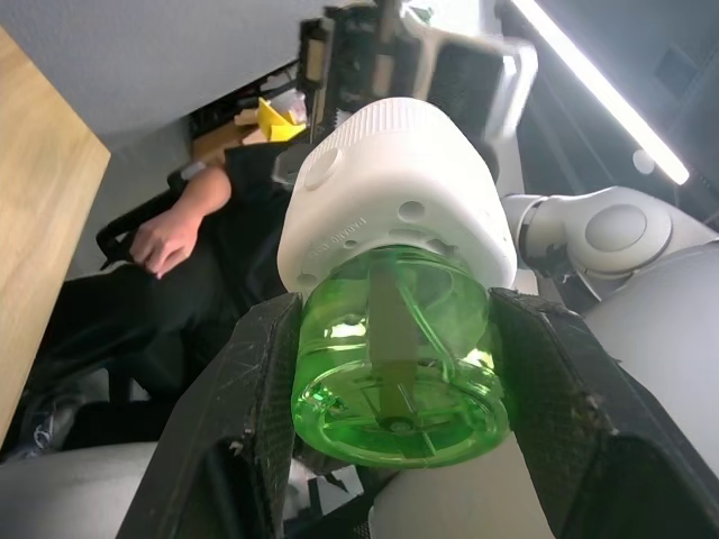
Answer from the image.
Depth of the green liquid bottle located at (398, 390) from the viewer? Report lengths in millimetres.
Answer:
The depth is 83 millimetres.
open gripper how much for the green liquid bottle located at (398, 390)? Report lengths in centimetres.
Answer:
The green liquid bottle located at (398, 390): about 3.9 centimetres.
